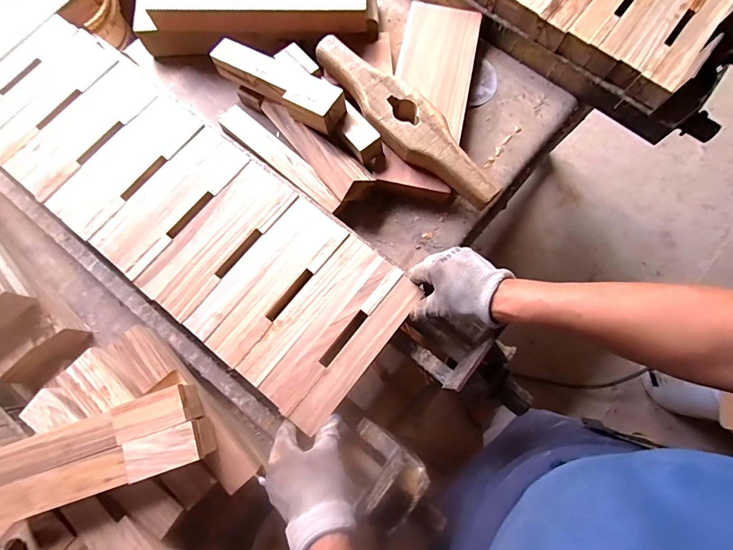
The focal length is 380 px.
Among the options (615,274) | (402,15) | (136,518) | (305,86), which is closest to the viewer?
(136,518)

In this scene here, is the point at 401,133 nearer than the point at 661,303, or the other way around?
the point at 661,303

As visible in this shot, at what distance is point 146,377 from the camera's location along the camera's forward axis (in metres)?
0.502

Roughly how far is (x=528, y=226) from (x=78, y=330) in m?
1.414

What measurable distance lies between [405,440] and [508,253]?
792mm

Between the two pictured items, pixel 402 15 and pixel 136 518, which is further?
pixel 402 15

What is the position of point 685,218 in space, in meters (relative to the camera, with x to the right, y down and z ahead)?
(1.225, -0.215, 1.468)

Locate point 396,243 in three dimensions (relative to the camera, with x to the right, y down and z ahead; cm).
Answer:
(5.3, -5.5, 66.9)

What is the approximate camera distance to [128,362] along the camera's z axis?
505 millimetres

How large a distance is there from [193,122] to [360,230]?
12.62 inches

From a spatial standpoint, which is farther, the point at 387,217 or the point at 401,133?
the point at 387,217

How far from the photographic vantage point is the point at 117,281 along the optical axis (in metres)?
0.600

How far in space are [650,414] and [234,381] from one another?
54.44 inches

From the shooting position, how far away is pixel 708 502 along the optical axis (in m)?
0.224

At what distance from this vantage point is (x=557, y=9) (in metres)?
0.662

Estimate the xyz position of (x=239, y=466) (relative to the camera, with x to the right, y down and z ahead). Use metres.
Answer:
(-0.167, 0.252, 0.503)

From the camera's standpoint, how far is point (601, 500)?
27.9cm

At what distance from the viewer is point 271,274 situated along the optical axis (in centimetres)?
55.8

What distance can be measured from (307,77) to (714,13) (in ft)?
2.362

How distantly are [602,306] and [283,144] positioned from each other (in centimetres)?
52.7

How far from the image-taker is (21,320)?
0.534 metres

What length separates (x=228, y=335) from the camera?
53.5cm

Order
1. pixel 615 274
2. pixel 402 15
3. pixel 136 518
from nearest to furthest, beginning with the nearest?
pixel 136 518 → pixel 402 15 → pixel 615 274
